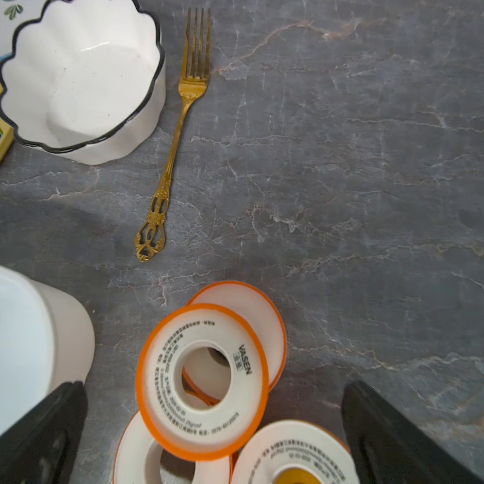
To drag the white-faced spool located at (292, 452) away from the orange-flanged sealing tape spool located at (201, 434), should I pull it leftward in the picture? No.
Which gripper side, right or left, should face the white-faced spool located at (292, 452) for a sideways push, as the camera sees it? Right.
